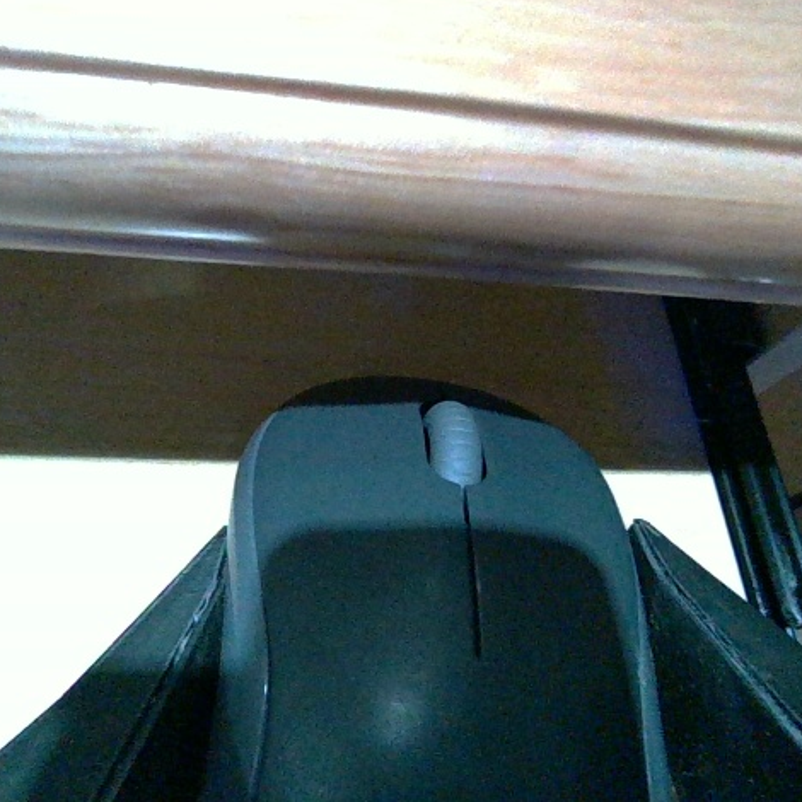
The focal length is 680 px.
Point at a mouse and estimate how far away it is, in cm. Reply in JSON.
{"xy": [435, 630], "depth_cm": 7.6}
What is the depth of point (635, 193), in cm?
6.5
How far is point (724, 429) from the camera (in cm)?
13.9
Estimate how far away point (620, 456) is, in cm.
13.9
